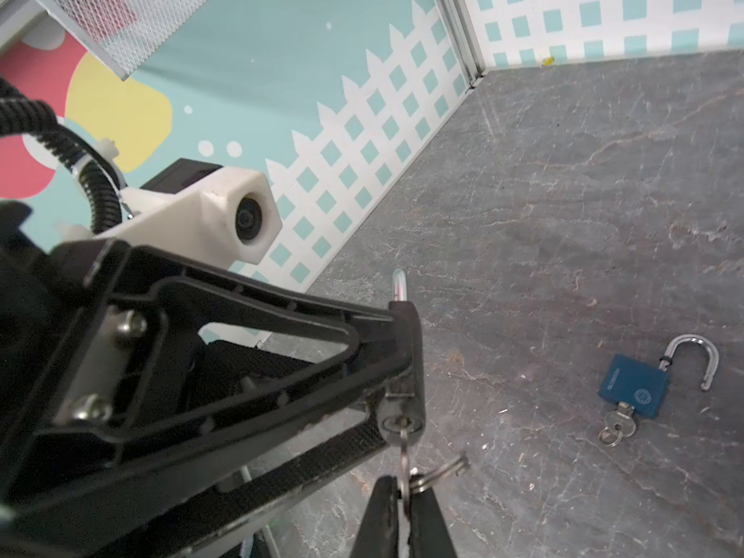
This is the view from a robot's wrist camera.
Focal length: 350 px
The Euclidean distance from the gripper fingertips to the blue padlock seen at x=635, y=384 is two hundred forty-six millimetres.
